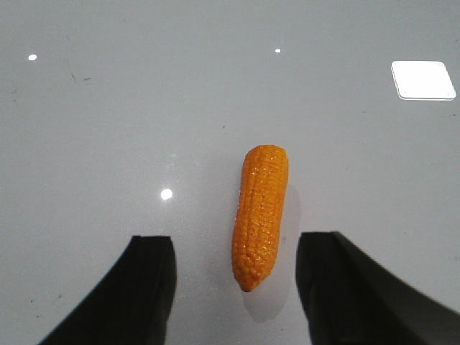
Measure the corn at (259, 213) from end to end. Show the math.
True span: about 12.8 cm
Endpoints: (249, 290), (268, 145)
Span in pixels = sqrt((268 - 249)^2 + (290 - 145)^2) = 146 px
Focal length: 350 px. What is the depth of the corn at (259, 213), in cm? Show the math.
Depth = focal length * true span / span in pixels = 350 * 12.8 / 146 = 30.7 cm
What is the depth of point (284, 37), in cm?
49.7
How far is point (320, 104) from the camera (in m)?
0.418
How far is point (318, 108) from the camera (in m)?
0.415
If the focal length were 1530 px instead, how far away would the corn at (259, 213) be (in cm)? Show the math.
Depth = focal length * true span / span in pixels = 1530 * 12.8 / 146 = 134.1 cm
